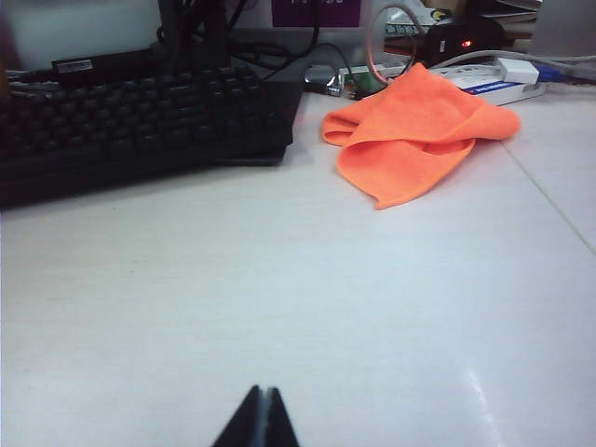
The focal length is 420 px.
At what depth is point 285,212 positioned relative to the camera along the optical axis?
0.353 metres

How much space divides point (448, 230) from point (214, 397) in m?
0.213

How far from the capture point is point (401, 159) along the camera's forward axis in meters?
0.388

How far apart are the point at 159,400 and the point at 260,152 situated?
25.2 centimetres

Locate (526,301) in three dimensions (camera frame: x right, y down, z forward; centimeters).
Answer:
(14.3, 5.0, 27.6)

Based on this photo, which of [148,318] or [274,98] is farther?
[274,98]

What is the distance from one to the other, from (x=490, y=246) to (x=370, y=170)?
12.7 cm

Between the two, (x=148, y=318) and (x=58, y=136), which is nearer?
(x=148, y=318)

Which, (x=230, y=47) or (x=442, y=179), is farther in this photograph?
(x=230, y=47)

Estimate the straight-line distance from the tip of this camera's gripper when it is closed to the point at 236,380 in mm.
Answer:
148

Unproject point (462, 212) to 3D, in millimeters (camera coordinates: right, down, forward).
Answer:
(130, -10, 353)

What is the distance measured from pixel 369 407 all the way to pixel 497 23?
0.562 m

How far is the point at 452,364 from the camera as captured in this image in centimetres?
23.9

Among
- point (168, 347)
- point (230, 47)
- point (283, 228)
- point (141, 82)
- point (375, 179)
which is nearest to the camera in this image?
point (168, 347)

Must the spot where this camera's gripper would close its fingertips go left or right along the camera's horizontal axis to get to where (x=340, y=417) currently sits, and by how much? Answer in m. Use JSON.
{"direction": "right", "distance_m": 0.027}

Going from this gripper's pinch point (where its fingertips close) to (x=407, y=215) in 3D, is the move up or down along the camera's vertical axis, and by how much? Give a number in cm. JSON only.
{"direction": "up", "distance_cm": 4.5}

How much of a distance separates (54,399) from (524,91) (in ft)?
1.897

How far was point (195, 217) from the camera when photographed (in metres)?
0.349

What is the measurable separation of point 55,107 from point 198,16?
18.0 cm

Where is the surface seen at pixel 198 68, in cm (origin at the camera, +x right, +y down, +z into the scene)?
(-12.5, -18.2, 49.5)

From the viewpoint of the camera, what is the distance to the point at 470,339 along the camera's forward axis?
0.828 ft

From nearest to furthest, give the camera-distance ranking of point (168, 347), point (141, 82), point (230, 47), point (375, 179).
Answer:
point (168, 347) → point (375, 179) → point (141, 82) → point (230, 47)

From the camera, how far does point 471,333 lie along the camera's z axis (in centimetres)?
25.5

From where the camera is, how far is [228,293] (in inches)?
11.10

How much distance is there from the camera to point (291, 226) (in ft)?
1.110

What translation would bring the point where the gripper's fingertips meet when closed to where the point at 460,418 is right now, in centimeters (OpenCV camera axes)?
(8.7, 6.0, 12.0)

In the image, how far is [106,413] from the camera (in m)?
0.217
